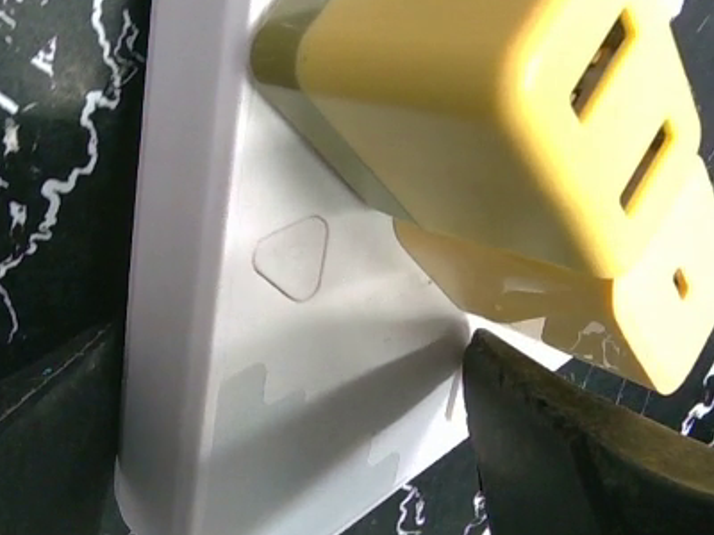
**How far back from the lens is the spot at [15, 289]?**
0.131 m

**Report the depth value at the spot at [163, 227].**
0.110 m

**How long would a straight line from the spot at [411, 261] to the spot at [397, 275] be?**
0.004 m

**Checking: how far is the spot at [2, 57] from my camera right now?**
0.111 m

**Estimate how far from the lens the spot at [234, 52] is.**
0.095 m

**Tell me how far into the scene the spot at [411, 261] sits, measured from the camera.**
0.131 m

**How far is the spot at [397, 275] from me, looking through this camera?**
0.129 m

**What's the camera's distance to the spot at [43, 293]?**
0.135 m

